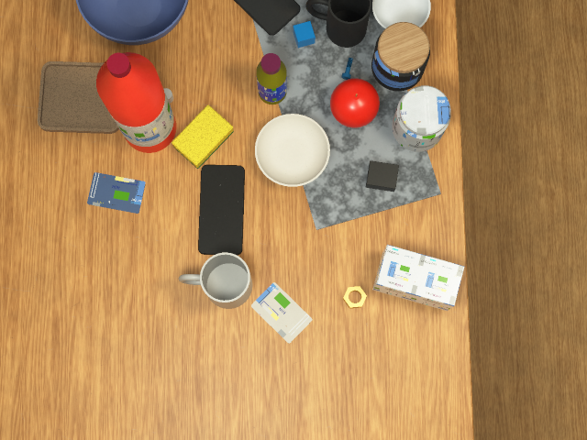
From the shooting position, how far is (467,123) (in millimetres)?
2587

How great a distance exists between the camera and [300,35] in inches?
65.76

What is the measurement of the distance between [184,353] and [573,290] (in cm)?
124.5

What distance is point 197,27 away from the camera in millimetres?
1707

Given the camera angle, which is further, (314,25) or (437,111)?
(314,25)

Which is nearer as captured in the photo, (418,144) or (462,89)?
(418,144)

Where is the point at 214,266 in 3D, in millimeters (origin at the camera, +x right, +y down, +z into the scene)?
(-124, 73, 1606)

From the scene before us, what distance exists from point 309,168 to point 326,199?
0.189ft

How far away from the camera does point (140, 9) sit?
1.708 metres

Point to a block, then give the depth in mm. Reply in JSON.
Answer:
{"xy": [304, 34], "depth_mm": 1671}

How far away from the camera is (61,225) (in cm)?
164.4

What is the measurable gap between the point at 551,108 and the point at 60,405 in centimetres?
153.8

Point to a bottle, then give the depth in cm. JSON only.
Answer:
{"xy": [137, 101], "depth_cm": 142.7}

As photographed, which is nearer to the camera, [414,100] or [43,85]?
[414,100]

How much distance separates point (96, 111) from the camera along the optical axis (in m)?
1.676

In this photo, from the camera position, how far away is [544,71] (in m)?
2.612

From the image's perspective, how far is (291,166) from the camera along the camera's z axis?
1656 millimetres

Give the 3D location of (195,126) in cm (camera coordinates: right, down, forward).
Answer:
(-15.7, -15.1, 164.6)

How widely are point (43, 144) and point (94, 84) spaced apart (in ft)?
0.423
